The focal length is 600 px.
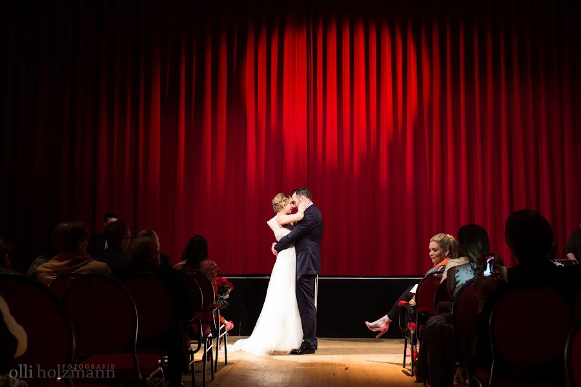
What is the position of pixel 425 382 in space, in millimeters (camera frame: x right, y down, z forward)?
(1002, 1403, 4426)

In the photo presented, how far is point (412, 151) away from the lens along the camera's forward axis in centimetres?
816

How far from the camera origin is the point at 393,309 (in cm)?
614

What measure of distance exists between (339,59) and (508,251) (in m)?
3.49

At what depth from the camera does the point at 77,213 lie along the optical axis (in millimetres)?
8359

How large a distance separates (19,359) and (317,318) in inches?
215

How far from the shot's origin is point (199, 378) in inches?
189

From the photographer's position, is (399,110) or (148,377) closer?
(148,377)

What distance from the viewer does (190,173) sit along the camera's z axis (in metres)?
8.36

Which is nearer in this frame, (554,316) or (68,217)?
(554,316)

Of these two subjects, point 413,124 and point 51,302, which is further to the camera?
point 413,124

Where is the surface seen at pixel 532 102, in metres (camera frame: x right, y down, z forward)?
(3.31, -1.24, 8.19)

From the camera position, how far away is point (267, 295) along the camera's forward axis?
635 cm

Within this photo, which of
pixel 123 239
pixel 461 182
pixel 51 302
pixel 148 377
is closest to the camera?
pixel 51 302

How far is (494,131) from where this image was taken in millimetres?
8188

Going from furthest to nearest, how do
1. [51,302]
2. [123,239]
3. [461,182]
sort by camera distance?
[461,182]
[123,239]
[51,302]

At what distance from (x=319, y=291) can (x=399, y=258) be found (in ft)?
4.09

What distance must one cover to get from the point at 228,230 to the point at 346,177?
1.78m

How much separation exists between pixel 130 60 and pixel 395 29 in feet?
12.4

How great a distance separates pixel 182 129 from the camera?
8.38m

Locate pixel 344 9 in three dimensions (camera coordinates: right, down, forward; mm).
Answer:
(763, -2610, 8461)

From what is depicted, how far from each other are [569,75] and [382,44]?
258 cm

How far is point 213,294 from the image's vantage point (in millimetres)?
4523
